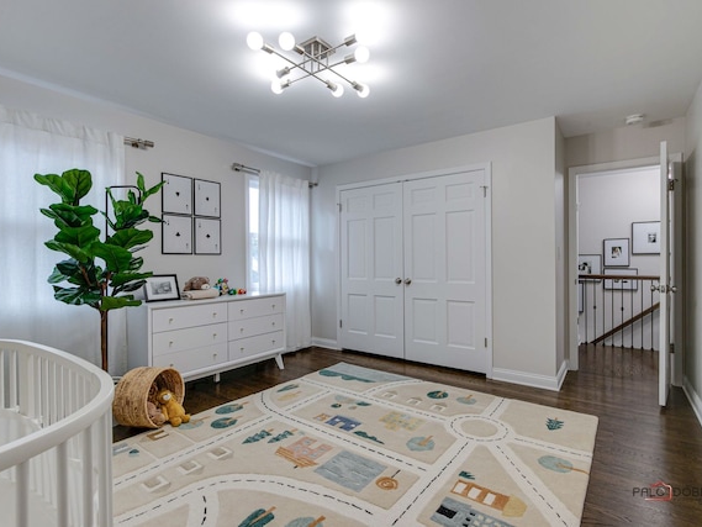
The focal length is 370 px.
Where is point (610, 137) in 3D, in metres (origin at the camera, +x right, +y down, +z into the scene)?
(2.58, -1.25, 3.67)

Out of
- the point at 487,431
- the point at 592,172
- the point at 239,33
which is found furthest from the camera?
the point at 592,172

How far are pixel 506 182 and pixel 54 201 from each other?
3.82 metres

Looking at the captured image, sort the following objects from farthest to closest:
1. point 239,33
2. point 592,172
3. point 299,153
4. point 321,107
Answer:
point 299,153
point 592,172
point 321,107
point 239,33

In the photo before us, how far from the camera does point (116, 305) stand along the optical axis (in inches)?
99.9

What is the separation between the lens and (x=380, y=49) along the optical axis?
2.25 m

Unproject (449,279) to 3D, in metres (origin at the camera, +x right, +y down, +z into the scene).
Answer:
(1.06, 0.17, 3.97)

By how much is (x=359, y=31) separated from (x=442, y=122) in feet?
5.31

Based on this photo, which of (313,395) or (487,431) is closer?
(487,431)

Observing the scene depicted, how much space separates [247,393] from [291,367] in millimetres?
866

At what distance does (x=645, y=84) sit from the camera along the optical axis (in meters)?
2.67

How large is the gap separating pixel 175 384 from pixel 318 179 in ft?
10.5

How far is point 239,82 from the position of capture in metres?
2.68

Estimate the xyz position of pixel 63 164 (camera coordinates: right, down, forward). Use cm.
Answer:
(-218, -75, 286)

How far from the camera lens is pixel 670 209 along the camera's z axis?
10.4ft

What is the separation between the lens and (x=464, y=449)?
226cm

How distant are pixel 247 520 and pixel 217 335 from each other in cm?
197

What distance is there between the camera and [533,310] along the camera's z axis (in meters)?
3.44

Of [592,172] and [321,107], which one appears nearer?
[321,107]

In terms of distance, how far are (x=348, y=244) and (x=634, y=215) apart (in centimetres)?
444

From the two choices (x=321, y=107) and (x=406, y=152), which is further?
(x=406, y=152)

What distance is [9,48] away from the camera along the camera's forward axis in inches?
90.5

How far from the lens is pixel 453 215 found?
155 inches
